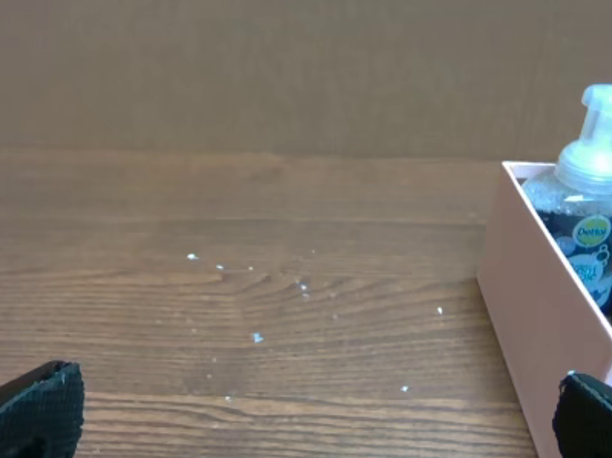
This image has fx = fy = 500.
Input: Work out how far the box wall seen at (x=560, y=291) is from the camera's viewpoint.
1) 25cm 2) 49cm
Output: 1) 25cm
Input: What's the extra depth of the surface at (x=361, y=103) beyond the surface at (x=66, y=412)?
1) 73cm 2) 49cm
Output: 2) 49cm
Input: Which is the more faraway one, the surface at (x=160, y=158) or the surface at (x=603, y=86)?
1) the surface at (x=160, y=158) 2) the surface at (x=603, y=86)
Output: 1) the surface at (x=160, y=158)
